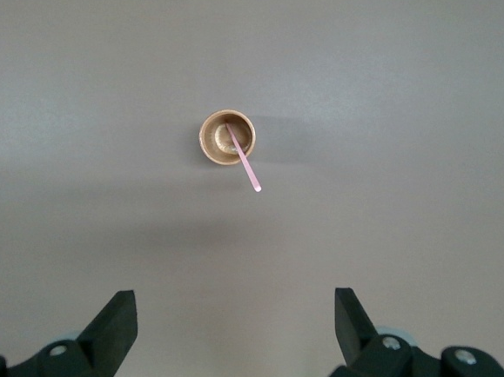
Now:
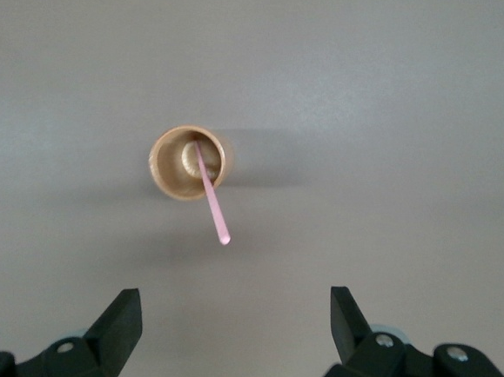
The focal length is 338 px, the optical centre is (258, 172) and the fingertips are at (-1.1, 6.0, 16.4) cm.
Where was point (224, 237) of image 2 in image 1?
[257, 187]
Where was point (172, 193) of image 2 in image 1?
[215, 159]
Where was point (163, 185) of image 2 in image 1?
[208, 153]
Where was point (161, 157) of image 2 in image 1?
[206, 133]
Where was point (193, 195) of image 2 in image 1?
[229, 162]
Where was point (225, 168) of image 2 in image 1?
[254, 144]
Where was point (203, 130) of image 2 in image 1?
[240, 114]
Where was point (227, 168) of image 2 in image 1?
[254, 144]
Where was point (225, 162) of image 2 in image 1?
[254, 138]
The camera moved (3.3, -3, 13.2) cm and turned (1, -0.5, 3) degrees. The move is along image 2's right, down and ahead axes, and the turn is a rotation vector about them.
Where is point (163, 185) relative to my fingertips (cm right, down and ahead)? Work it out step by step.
Match in image 1: (208, 153)
Lens distortion: small
Corrected for the turn = (208, 153) rotated by (-1, 0.5, -3) degrees = (210, 161)
Parallax in x = 210 - 163 = 47 px
Pixels from centre = 210 - 258 = -48 px
Depth = (focal length · move right - pixels from centre · move ahead) / parallax = (338 · 3.3 - (-48) · 13.2) / 47 = (1115.4 - (-633.6)) / 47 = 1749 / 47 = 37.2 cm
Right of the camera = (x - centre x) · depth / focal length = (163 - 258) · 37.2 / 338 = -10.5 cm
Down from the camera = (y - centre y) · depth / focal length = (185 - 172) · 37.2 / 338 = 1.4 cm
From the fingertips = (right, down, depth) - fingertips = (-10.5, 1.4, 37.2) - (-1.1, 6.0, 16.4) = (-9.4, -4.6, 20.8) cm
Would closing now pinch that exact spot? no
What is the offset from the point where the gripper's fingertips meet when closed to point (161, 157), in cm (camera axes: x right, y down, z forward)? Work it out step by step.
Match in image 1: (206, 133)
Lens distortion: small
Corrected for the turn = (206, 133) rotated by (-1, 0.5, -3) degrees = (207, 142)
Parallax in x = 207 - 161 = 46 px
Pixels from centre = 207 - 258 = -51 px
Depth = (focal length · move right - pixels from centre · move ahead) / parallax = (338 · 3.3 - (-51) · 13.2) / 46 = (1115.4 - (-673.2)) / 46 = 1788.6 / 46 = 38.9 cm
Right of the camera = (x - centre x) · depth / focal length = (161 - 258) · 38.9 / 338 = -11.2 cm
Down from the camera = (y - centre y) · depth / focal length = (157 - 172) · 38.9 / 338 = -1.7 cm
From the fingertips = (right, down, depth) - fingertips = (-11.2, -1.7, 38.9) - (-1.1, 6.0, 16.4) = (-10.1, -7.7, 22.5) cm
Would closing now pinch that exact spot? no
